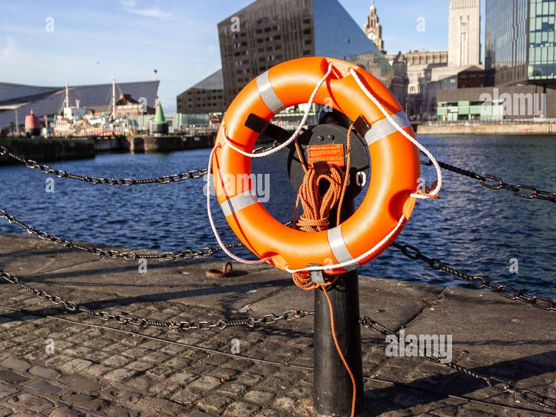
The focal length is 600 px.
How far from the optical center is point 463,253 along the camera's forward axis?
44.7ft

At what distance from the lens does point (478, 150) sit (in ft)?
179

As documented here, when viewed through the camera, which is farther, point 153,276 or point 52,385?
point 153,276

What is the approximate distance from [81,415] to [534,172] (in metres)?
33.9

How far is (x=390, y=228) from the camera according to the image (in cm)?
305

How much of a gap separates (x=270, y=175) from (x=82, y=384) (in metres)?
37.1

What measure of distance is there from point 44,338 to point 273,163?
49.4m

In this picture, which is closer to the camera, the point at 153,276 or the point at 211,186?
the point at 211,186

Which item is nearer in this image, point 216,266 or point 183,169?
point 216,266

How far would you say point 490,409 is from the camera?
3277mm

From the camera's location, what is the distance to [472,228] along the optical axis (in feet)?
54.3

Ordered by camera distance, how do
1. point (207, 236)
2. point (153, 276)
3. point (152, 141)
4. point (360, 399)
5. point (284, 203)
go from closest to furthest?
1. point (360, 399)
2. point (153, 276)
3. point (207, 236)
4. point (284, 203)
5. point (152, 141)

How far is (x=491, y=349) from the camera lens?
410cm

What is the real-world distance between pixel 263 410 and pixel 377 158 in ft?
4.86

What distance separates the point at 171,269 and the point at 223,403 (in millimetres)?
3311

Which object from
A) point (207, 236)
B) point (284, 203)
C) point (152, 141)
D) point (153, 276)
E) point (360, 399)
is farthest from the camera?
point (152, 141)

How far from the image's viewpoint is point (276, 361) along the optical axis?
3.98 m

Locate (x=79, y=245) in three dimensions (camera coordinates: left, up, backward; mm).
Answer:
(1659, -313, -4933)

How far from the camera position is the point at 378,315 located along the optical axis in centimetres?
483

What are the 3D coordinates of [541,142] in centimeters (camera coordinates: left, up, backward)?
(-2675, 670, -6346)

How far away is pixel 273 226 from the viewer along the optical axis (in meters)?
3.42

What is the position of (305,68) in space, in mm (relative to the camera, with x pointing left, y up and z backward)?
(-144, 736, -3190)

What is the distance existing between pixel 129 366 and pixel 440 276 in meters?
8.22
